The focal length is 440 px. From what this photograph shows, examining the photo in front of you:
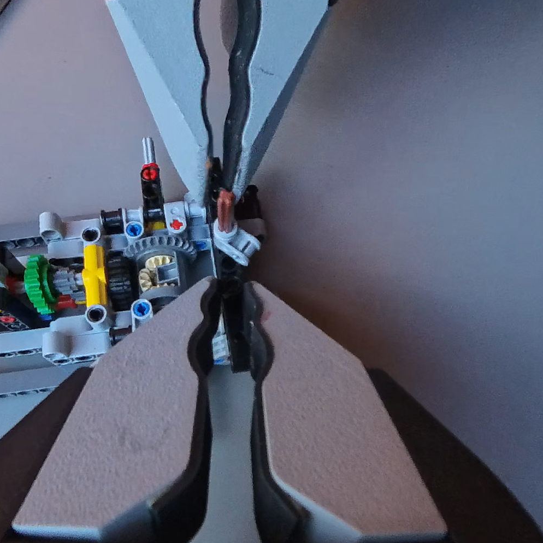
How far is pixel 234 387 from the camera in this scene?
16.7 cm

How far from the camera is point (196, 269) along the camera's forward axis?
0.177 metres

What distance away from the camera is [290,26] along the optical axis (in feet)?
0.448

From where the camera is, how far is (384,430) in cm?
7.9

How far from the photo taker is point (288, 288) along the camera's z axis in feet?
0.615

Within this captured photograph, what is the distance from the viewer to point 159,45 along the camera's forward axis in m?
0.127

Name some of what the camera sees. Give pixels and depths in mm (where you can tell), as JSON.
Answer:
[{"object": "grey table", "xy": [447, 198], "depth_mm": 213}, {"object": "brown rod", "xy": [224, 208], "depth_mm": 142}, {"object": "black beam", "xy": [236, 338]}, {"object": "light grey connector", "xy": [241, 241], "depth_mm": 144}]

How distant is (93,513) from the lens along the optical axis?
60 millimetres
